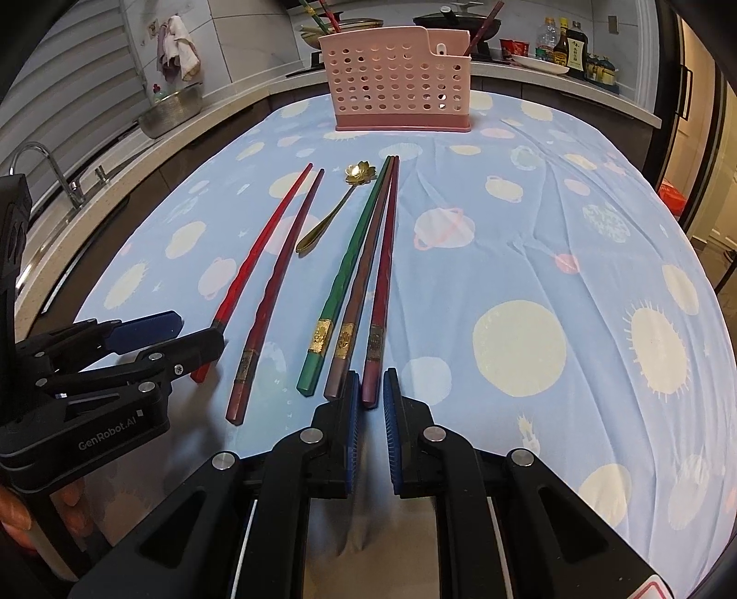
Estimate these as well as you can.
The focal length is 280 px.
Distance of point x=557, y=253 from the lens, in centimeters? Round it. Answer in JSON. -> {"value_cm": 16}
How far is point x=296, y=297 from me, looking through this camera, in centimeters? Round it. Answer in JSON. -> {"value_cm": 16}
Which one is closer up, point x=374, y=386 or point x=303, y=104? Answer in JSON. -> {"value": "point x=374, y=386"}
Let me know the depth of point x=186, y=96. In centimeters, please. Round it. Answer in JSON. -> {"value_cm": 56}
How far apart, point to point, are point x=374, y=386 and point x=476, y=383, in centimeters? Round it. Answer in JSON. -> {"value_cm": 5}
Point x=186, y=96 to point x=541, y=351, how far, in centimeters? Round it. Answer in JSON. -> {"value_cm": 104}
